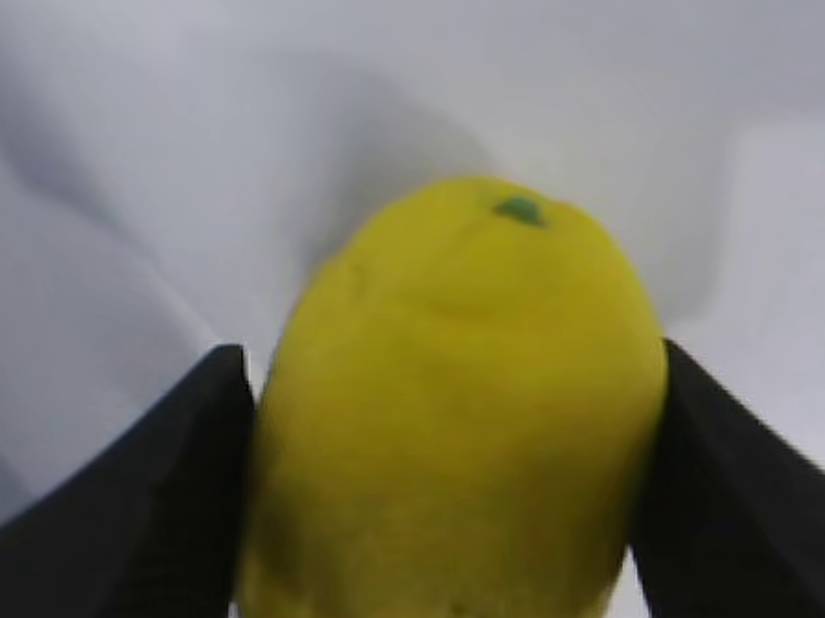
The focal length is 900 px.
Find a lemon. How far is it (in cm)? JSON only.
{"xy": [463, 400], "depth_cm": 9.2}
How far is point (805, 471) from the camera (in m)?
0.087
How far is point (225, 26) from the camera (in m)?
0.128
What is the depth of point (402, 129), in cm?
12.8
